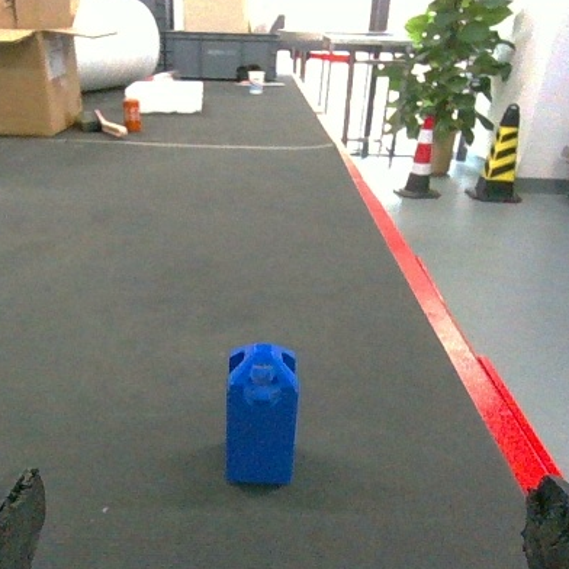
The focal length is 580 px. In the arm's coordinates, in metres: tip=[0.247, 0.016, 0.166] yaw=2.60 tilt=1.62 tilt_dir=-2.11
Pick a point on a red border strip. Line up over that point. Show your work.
Red border strip: pixel (520, 444)
Where the gripper would land: below the image
Offset right in the image ≈ 0.210 m
Offset up in the image ≈ 0.272 m
Image right, in the arm's axes = (cos(yaw), sin(yaw)) = (cos(2.60), sin(2.60)) = (-0.857, 0.516)
Image up, in the arm's axes = (-sin(yaw), cos(yaw)) = (-0.516, -0.857)
Move = offset right * image right + offset up * image up = 0.210 * (-0.857, 0.516) + 0.272 * (-0.516, -0.857) = (-0.320, -0.125) m
New position = tip + move = (0.247, 0.016) + (-0.320, -0.125) = (-0.073, -0.109) m
Length of the move = sqrt((-0.320)^2 + (-0.125)^2) = 0.344 m
Lined up before moving (within 0.02 m)? 0.344 >= 0.02, so no
